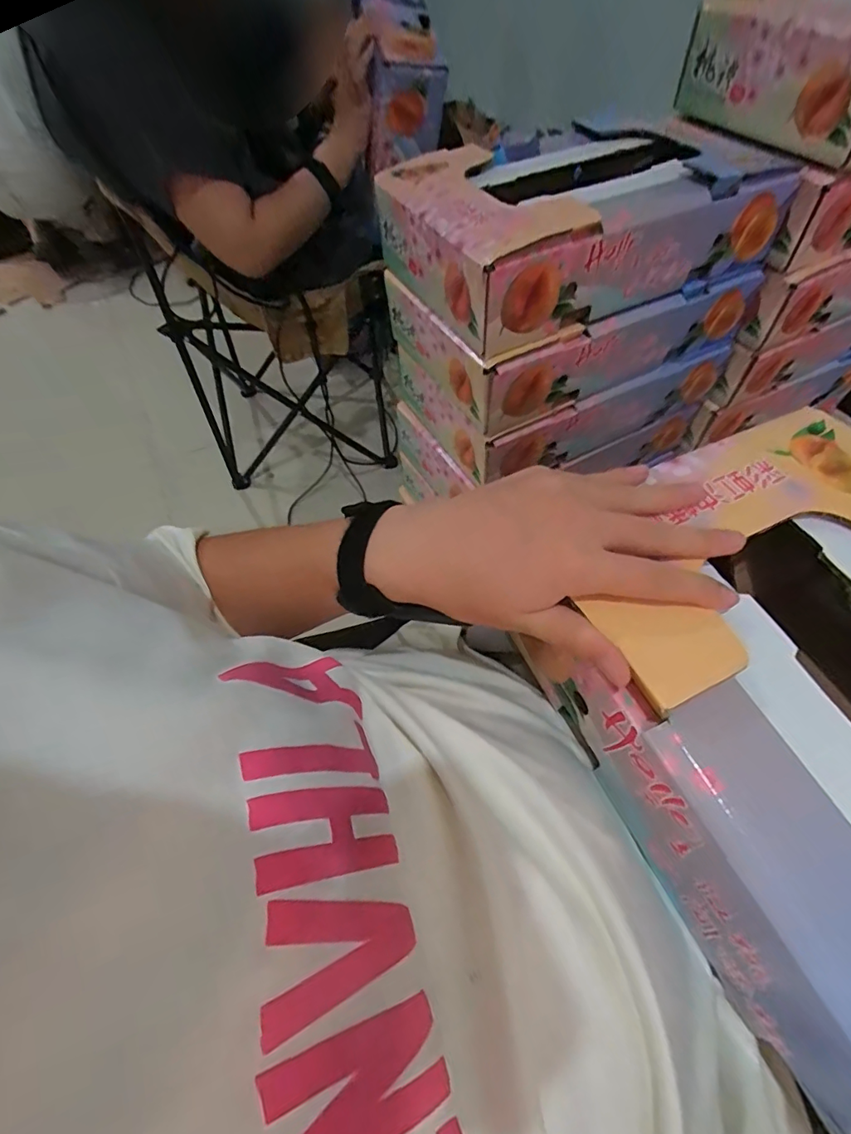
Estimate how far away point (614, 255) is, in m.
0.543
